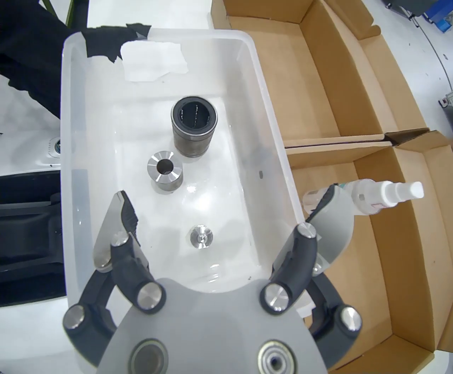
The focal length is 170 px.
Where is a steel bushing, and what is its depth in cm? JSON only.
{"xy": [194, 117], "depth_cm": 21.6}
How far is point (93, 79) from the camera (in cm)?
19.6
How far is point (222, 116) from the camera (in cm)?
26.9
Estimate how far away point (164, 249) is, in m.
0.215
